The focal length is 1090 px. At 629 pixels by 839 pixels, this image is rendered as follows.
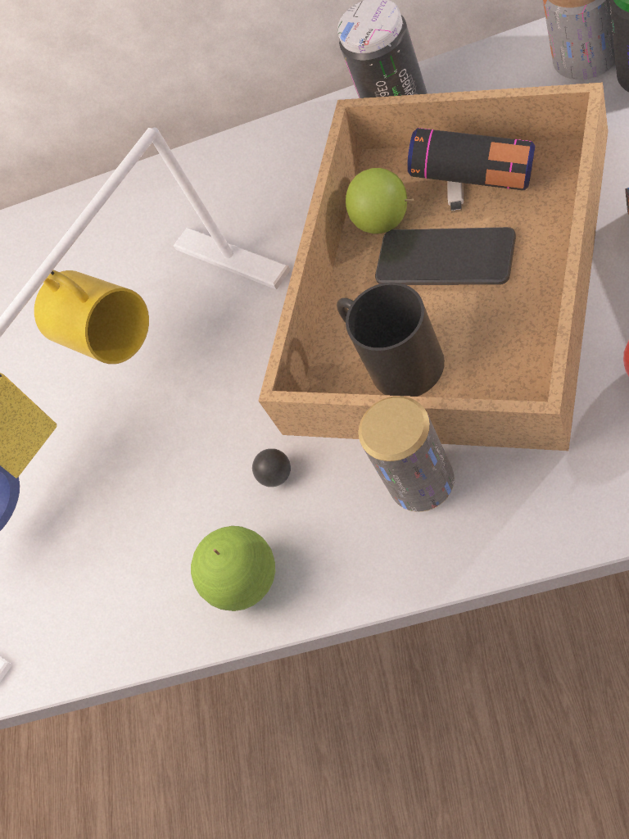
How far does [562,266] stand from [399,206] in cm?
19.0

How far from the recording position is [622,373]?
1.068 m

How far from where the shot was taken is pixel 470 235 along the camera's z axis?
1191mm

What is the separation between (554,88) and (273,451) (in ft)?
1.626

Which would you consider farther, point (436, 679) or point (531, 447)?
point (436, 679)

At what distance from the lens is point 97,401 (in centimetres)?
125.6

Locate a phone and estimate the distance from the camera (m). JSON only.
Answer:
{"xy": [446, 256], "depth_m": 1.187}

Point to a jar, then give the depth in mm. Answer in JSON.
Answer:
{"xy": [379, 51], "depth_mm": 1194}

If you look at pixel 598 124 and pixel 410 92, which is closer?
pixel 598 124

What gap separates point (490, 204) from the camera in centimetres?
121.3

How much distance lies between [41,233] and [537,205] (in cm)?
64.4

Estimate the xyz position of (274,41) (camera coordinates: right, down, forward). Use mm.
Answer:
(-50, -476, 1366)

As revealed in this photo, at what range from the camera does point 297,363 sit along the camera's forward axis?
115.4cm

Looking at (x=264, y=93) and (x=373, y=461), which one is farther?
(x=264, y=93)

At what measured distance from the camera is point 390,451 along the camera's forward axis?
96.5 centimetres

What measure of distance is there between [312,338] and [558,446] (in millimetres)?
302

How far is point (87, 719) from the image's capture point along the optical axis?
6.114 ft

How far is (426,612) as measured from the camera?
101.8 centimetres

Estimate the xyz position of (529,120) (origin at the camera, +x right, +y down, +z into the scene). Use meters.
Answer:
(0.239, -0.333, 1.208)
